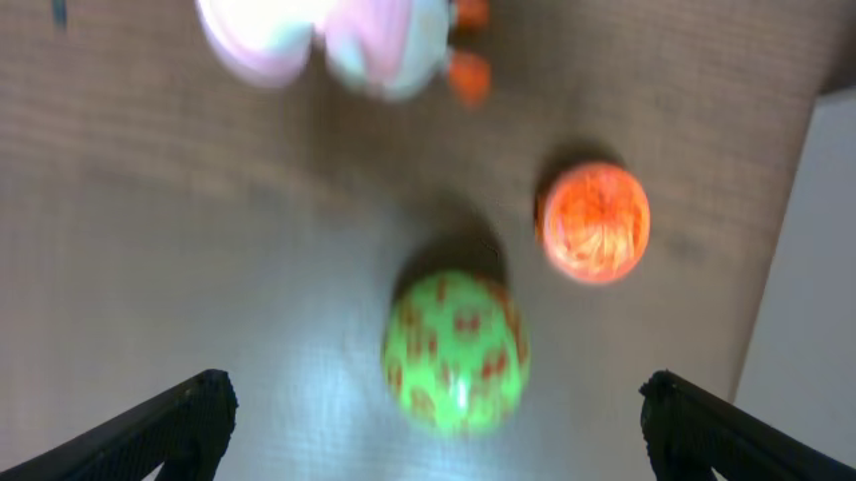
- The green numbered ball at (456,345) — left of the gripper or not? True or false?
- False.
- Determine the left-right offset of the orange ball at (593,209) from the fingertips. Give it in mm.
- Right by 76 millimetres.
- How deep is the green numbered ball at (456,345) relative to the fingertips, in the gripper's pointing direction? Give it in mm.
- Approximately 59 millimetres.
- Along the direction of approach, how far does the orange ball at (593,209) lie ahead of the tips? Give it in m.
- Approximately 0.117 metres.
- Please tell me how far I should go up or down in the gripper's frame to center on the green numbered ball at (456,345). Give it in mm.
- Down by 35 millimetres.
